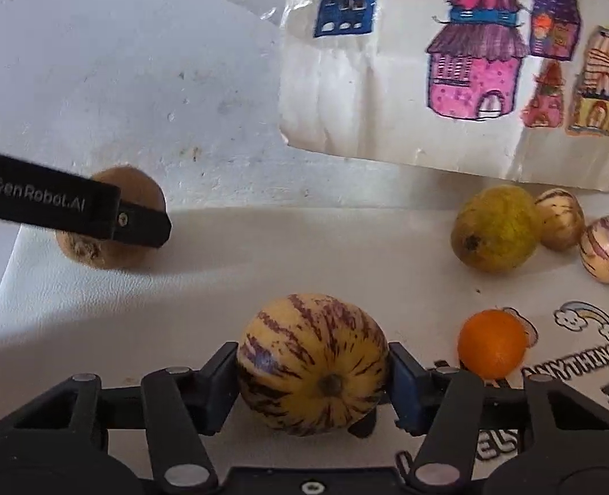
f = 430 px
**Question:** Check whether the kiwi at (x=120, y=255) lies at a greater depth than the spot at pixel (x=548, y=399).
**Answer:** Yes

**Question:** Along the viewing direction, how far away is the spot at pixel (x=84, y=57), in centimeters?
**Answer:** The z-distance from the camera to the spot at pixel (x=84, y=57) is 21.5cm.

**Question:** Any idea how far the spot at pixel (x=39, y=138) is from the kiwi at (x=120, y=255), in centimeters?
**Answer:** The distance of the spot at pixel (x=39, y=138) from the kiwi at (x=120, y=255) is about 11.4cm.

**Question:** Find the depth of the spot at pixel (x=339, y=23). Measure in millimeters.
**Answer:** From the lens, the spot at pixel (x=339, y=23) is about 233mm away.

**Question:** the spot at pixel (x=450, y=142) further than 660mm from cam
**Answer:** No

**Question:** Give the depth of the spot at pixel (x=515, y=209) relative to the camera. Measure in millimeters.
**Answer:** The z-distance from the camera to the spot at pixel (x=515, y=209) is 230mm.

